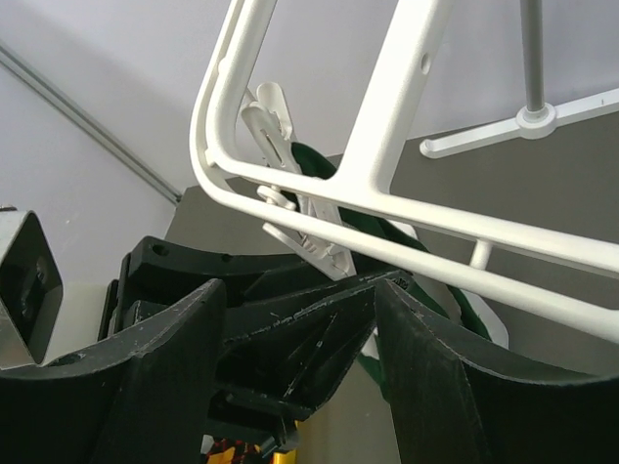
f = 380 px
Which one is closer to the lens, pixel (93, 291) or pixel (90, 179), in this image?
pixel (93, 291)
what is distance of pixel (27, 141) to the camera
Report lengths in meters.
0.777
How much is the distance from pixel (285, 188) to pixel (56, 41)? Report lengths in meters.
0.813
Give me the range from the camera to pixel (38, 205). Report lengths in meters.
0.787
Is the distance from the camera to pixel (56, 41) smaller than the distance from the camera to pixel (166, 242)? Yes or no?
No.
